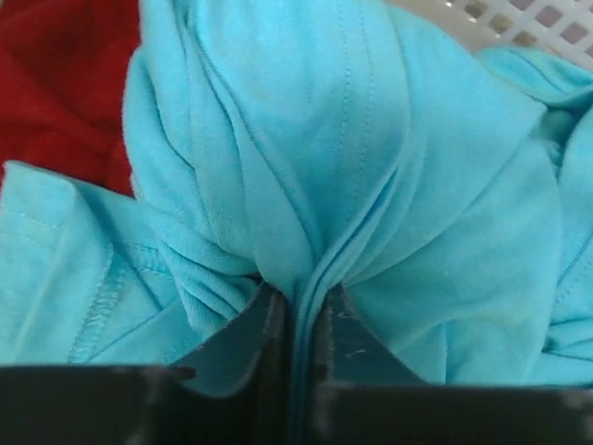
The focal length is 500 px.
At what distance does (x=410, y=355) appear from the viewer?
0.452ft

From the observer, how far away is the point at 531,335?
14.0cm

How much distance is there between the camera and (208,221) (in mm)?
130

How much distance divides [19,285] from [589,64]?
0.625 ft

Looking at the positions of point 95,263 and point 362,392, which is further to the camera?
point 95,263

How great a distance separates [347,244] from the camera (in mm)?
131

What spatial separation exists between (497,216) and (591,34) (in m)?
0.07

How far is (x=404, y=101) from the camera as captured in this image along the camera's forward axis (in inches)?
5.35

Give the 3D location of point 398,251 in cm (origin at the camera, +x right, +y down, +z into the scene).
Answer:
(2.9, 0.8, 13.9)

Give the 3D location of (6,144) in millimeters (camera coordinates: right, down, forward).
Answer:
(-76, -20, 135)

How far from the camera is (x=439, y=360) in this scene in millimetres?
138

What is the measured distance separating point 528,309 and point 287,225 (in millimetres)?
75

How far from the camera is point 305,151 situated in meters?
0.14

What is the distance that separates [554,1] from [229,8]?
10.2 centimetres

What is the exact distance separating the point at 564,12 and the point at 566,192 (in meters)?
0.06

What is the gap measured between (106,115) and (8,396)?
4.96 inches

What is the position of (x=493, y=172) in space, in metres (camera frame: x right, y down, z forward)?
(0.059, -0.015, 0.144)

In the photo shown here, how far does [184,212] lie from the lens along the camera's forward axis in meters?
0.13

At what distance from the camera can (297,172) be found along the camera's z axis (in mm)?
135

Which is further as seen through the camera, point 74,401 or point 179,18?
point 179,18
